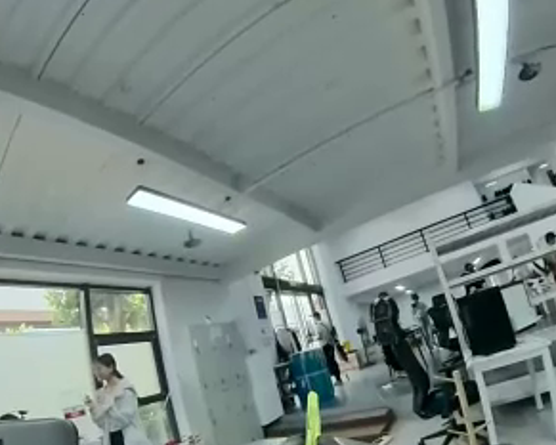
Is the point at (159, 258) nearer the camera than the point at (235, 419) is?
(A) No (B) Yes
(A) No
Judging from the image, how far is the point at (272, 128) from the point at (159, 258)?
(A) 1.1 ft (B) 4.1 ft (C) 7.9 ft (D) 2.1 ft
(C) 7.9 ft
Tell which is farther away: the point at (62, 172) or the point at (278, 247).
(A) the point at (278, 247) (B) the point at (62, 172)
(A) the point at (278, 247)
